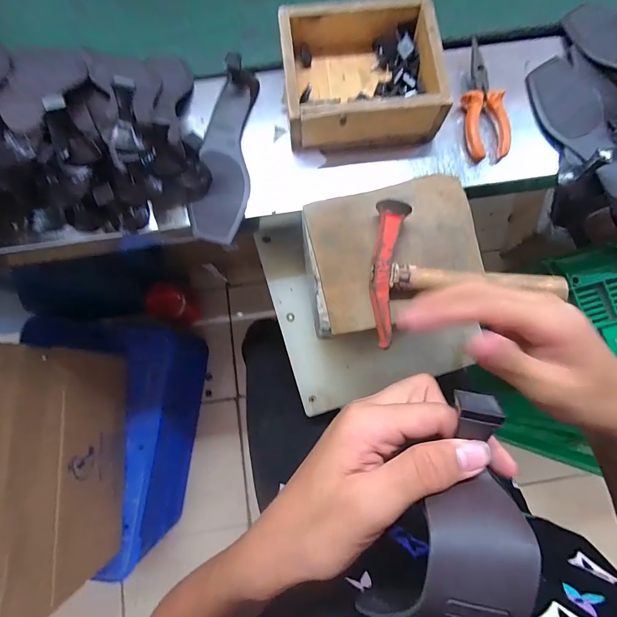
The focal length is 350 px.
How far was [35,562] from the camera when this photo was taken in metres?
0.544

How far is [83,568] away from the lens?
66.4 cm

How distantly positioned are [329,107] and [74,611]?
1.688m

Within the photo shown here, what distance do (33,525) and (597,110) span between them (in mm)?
995

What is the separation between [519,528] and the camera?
0.473 feet

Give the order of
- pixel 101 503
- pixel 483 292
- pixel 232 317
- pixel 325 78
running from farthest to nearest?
pixel 232 317
pixel 101 503
pixel 325 78
pixel 483 292

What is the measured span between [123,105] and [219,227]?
0.476 ft

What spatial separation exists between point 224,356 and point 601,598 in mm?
1057

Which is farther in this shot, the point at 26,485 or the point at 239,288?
the point at 239,288

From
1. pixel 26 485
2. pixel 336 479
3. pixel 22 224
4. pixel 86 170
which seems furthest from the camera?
pixel 26 485

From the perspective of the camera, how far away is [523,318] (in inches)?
7.80

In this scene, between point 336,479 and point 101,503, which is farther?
point 101,503

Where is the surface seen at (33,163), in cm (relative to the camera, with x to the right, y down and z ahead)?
(-26.1, -13.8, 32.8)

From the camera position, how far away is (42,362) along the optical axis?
587 millimetres

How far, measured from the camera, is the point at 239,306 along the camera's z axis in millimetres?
1217

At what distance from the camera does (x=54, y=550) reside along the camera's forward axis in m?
0.584

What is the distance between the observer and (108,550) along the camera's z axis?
740 mm

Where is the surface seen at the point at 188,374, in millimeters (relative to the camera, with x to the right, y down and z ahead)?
(-356, 195, 1031)

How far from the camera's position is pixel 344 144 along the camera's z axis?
427 millimetres

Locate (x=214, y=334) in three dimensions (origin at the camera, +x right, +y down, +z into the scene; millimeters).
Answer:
(-319, 88, 1178)

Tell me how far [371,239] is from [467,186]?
16.7 centimetres

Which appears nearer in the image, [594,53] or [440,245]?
[440,245]

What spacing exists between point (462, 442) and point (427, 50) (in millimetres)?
434
